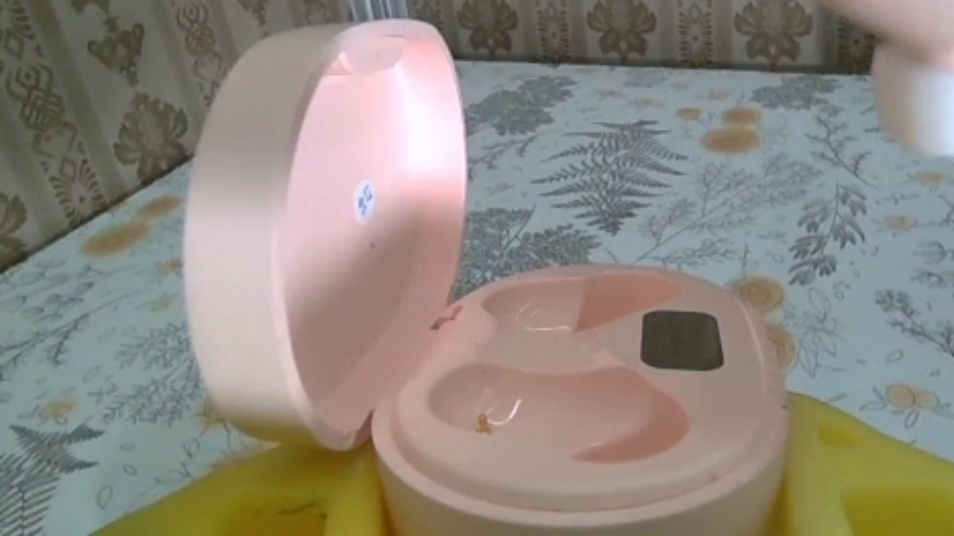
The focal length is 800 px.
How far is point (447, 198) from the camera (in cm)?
11.0
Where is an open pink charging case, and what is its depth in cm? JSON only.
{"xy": [579, 424], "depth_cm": 7.0}
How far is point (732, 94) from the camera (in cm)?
62.2
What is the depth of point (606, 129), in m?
0.589
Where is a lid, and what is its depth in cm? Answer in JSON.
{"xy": [327, 241], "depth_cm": 7.9}
